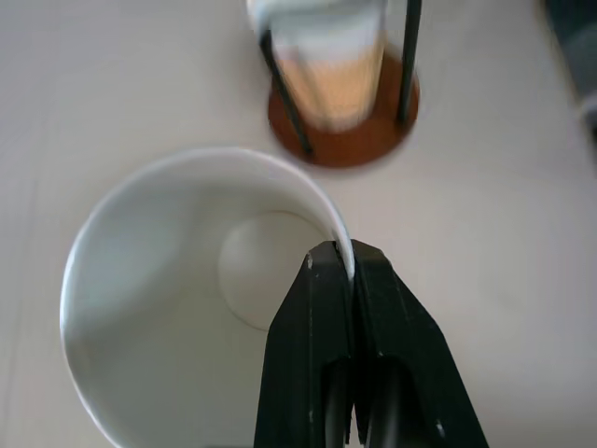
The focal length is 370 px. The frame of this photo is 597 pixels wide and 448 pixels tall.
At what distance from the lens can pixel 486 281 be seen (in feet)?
0.692

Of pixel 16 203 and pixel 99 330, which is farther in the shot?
pixel 16 203

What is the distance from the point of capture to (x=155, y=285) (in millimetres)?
113

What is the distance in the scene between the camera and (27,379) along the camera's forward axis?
0.251m

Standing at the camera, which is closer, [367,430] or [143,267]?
[367,430]

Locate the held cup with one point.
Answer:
(176, 290)

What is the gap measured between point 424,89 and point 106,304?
0.232m

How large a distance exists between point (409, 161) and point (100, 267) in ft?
0.642

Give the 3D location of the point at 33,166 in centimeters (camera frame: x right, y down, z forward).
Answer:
(-22.2, -4.9, 30.1)

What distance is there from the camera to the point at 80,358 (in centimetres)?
8.3

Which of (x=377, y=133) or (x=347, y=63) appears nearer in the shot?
(x=347, y=63)

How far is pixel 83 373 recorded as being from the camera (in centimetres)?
8.1

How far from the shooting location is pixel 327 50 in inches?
6.63

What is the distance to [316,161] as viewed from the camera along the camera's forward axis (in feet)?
0.780

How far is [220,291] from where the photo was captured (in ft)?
0.480

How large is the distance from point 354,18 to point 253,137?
122 millimetres

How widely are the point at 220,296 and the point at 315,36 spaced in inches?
4.69

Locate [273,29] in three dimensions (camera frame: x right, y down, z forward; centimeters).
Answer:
(-1.2, -9.0, 16.7)
